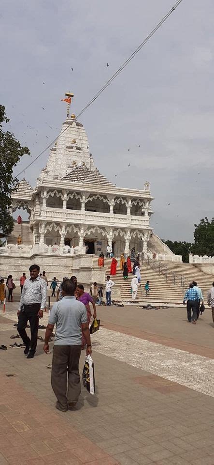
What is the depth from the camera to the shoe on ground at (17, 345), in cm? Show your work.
Opposite edges: (9, 346), (24, 346)
Actual size parallel to the image plane ≈ 33.0 cm
Size in pixels = 24 − 9 = 15 px
Focal length ≈ 400 px
Depth = focal length × actual size / size in pixels = 400 × 33.0 / 15 = 880.0 cm
